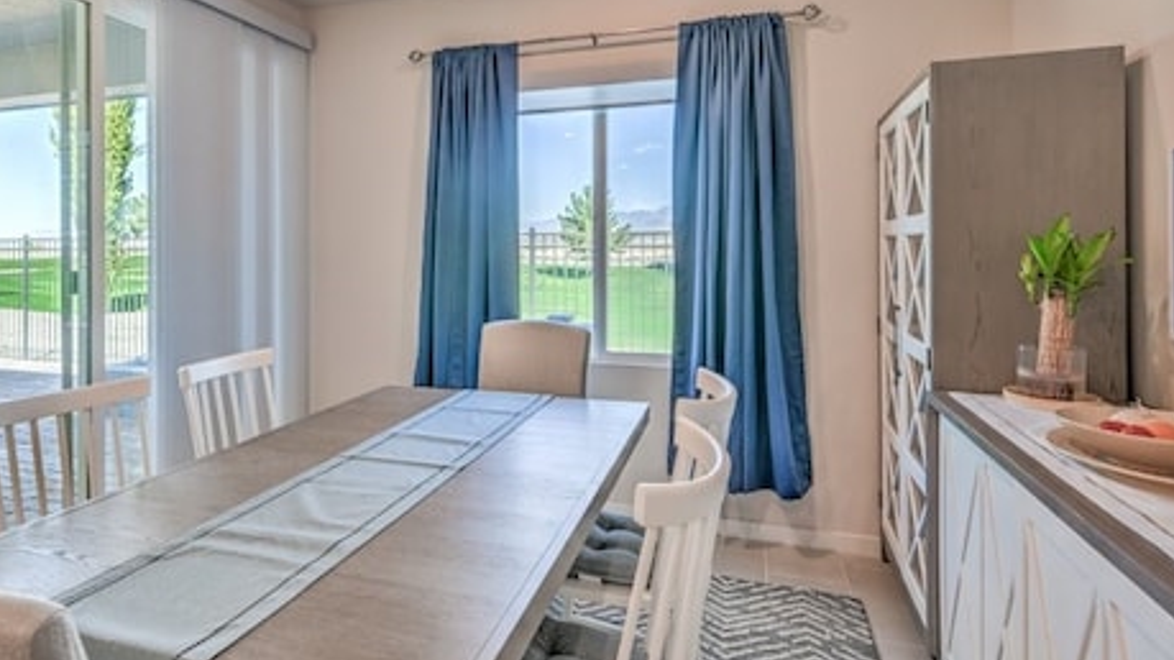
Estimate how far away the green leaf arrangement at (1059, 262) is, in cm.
179.1
